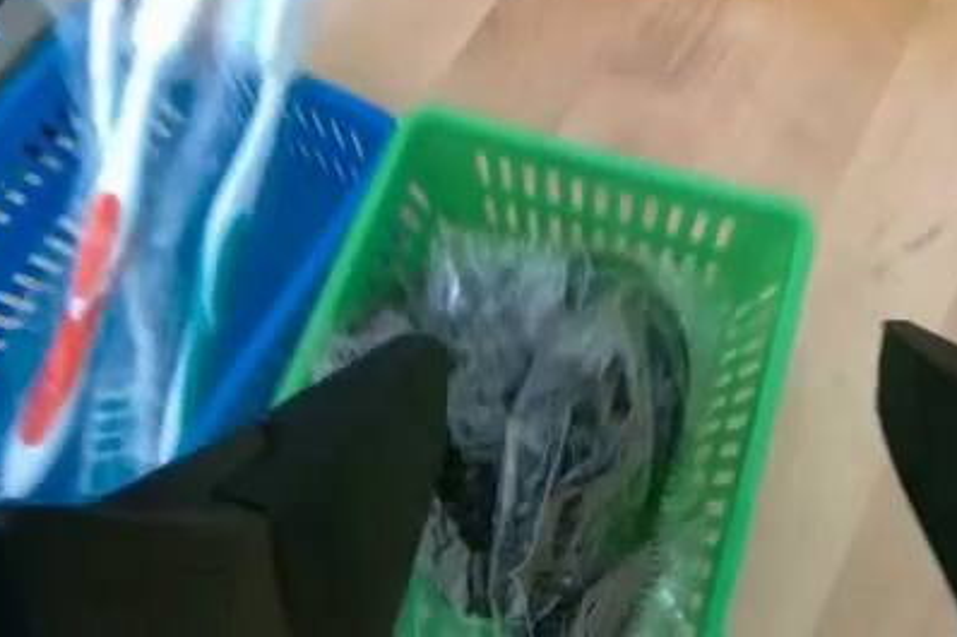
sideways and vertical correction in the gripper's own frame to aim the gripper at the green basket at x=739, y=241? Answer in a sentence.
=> Go 2.9 cm right and 2.2 cm down.
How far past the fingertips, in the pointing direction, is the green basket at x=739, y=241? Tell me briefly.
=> Close to 9.3 cm.
